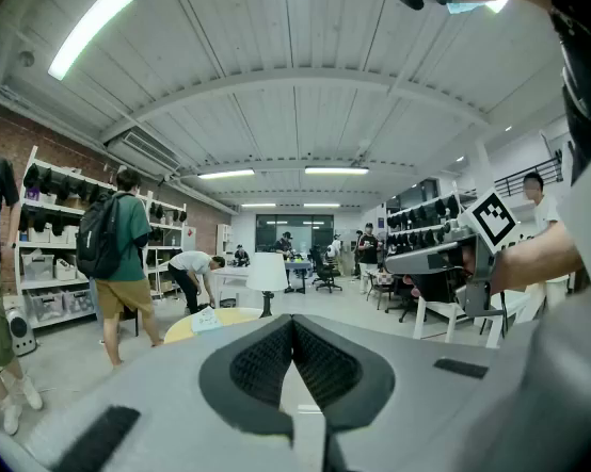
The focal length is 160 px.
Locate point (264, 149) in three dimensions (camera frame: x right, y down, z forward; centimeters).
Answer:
(-61.8, -171.9, 294.4)

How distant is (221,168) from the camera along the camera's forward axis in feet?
11.210

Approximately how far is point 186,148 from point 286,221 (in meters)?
3.457

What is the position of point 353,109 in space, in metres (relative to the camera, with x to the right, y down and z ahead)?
(0.812, -1.760, 1.832)

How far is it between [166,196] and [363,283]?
540.7 centimetres

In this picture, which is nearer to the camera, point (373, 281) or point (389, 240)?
point (373, 281)

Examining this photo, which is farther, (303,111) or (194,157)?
(194,157)

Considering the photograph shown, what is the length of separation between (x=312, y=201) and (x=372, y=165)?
2.310m

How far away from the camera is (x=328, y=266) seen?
423.7 centimetres

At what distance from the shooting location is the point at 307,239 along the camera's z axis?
16.853 ft

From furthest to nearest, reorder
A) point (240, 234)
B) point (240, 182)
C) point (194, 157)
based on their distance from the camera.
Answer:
point (240, 234), point (240, 182), point (194, 157)

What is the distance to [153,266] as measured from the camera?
2451 mm

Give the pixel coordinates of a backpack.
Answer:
(97, 240)

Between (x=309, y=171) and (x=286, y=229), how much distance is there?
247.9 centimetres

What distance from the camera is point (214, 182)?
444.7 centimetres

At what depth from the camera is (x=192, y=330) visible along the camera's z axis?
0.645m

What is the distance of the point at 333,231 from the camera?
203.24 inches

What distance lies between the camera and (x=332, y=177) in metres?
4.201
